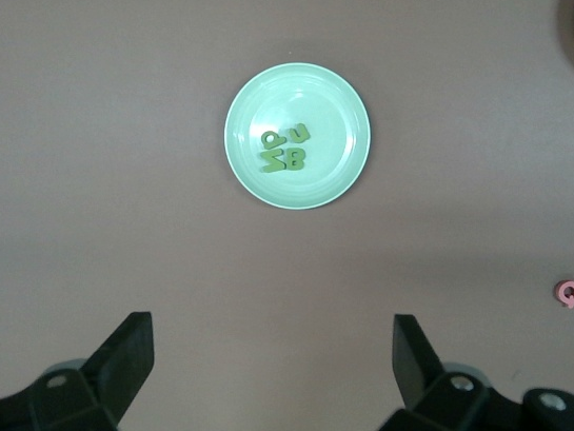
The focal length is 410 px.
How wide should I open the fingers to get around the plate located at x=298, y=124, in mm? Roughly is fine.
200
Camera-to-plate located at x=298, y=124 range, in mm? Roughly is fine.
576
